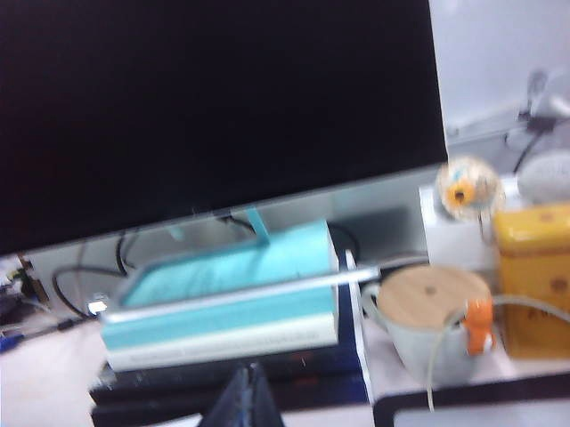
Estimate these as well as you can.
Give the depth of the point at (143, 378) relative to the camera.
42.5 cm
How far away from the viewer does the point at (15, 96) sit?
41.5 cm
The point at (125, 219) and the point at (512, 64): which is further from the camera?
the point at (512, 64)
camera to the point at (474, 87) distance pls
55.3 cm
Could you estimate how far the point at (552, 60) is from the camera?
53.3 cm
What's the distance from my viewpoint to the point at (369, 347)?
45.9 cm
